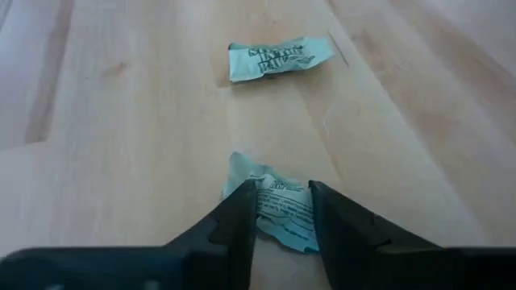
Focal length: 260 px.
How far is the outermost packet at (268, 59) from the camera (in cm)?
14.1
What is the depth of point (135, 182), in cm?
11.5
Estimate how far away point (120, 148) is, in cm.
12.3
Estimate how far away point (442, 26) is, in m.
0.169
